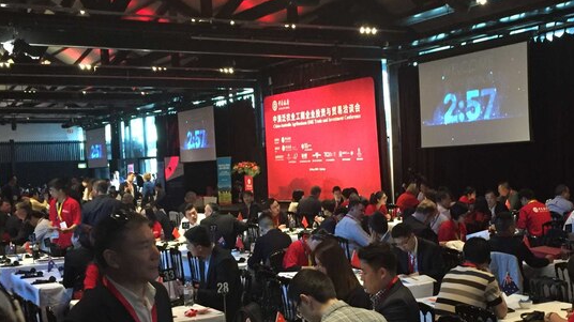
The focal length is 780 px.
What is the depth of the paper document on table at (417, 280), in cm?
679.3
